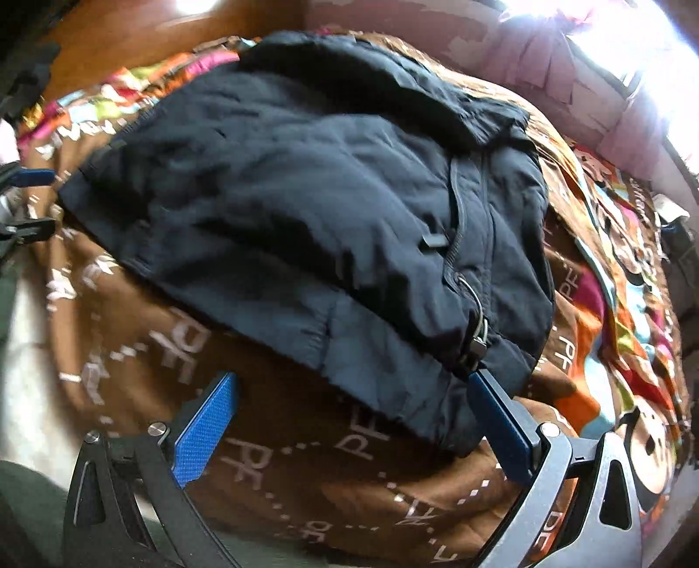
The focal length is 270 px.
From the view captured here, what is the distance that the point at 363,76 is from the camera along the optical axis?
203mm

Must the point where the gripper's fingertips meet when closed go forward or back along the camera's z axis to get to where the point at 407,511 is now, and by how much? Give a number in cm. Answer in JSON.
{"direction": "back", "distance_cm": 2.8}

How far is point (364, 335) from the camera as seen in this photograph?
0.406 feet

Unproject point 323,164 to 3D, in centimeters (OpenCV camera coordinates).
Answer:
(-1.8, -7.8, 15.1)

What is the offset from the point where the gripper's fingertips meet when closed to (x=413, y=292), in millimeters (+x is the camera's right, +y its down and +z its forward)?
(30, -35, 4)

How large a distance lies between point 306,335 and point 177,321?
7.2 centimetres

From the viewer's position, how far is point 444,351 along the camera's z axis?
132mm

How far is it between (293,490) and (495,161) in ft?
1.12

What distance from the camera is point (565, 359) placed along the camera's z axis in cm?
18.1

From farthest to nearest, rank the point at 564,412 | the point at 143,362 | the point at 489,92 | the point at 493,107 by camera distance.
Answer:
the point at 489,92 → the point at 493,107 → the point at 564,412 → the point at 143,362

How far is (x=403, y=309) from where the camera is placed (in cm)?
13.0

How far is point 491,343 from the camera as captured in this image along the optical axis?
0.472 feet

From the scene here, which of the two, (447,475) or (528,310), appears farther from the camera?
(528,310)

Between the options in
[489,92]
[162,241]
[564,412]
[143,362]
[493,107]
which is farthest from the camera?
[489,92]

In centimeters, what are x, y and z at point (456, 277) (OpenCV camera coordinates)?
(6.4, -0.8, 15.3)

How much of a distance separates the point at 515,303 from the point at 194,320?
19.8cm

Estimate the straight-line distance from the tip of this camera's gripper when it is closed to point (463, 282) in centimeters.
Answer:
8.3

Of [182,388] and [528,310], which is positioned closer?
[182,388]

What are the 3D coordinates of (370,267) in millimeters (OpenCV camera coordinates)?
(9, -11, 130)

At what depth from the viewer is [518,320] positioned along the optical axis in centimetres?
15.0

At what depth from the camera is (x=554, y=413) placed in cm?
15.6

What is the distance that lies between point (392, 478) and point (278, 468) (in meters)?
0.06

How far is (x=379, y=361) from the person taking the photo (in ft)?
0.40

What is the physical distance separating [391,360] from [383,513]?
0.09 metres

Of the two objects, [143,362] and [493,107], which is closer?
[143,362]

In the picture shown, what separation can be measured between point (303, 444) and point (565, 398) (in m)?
0.23

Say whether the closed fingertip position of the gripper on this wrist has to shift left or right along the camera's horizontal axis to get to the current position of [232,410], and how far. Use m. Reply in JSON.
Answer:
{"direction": "left", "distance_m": 0.054}
